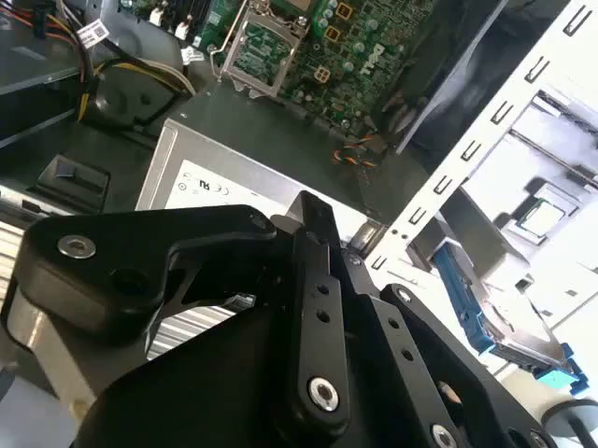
How far from the camera would you say the point at (489, 318) is in cm? Round it. Answer in JSON. Answer: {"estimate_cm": 30}
In this picture, how far from the camera is the point at (388, 27) in cm? Round it. Answer in JSON. Answer: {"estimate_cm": 30}
distance from camera to the point at (49, 362) in cm? Round it. Answer in JSON. Answer: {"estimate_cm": 7}
What's the camera's distance to the point at (116, 20) in cm? Round it. Answer in JSON. Answer: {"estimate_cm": 31}
Is the distance from the camera to the point at (415, 381) smaller than the distance from the camera to the point at (239, 286)? Answer in JSON. Answer: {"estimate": true}
Quick one: depth of the point at (102, 231) in cm? Round it. Answer in JSON. Answer: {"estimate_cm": 8}
How far is the point at (239, 286) located from the point at (102, 231) in cm? Round it. Answer in JSON. Answer: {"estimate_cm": 4}
